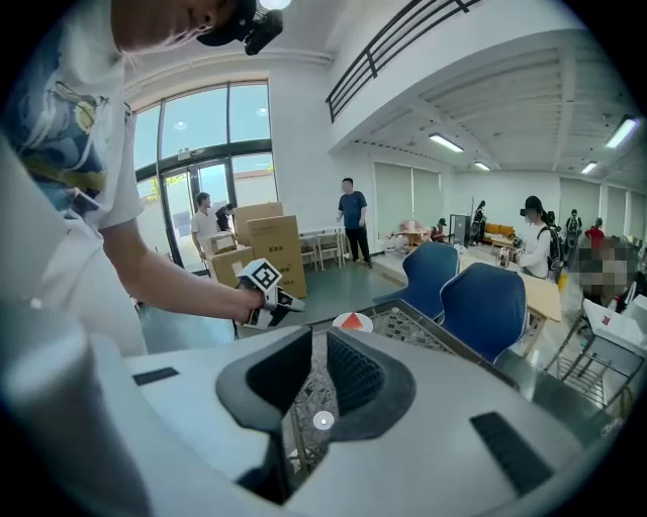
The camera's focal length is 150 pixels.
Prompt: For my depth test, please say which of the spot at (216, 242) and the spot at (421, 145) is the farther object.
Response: The spot at (421, 145).

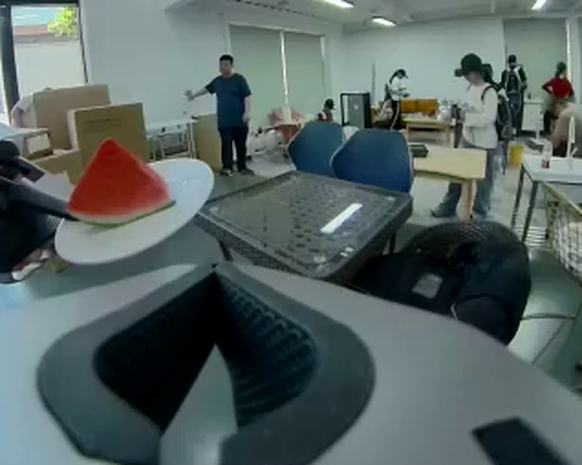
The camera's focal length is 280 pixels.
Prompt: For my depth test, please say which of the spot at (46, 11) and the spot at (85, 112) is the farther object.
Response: The spot at (46, 11).

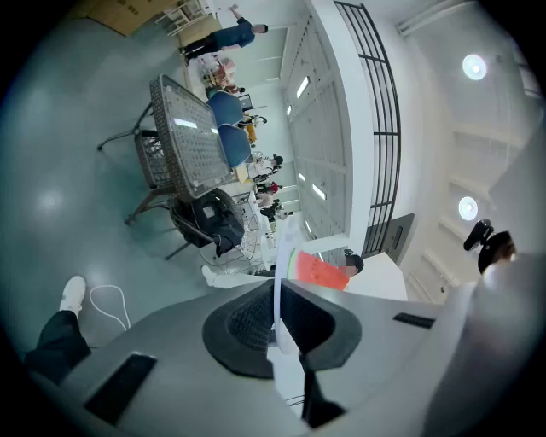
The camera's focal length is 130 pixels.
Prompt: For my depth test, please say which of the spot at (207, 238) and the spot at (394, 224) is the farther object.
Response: The spot at (394, 224).

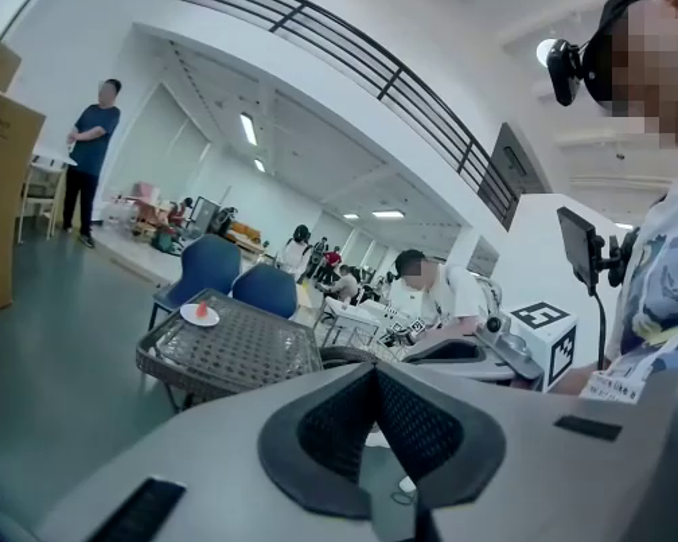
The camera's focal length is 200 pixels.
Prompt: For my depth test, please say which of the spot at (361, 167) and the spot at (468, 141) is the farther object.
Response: The spot at (361, 167).

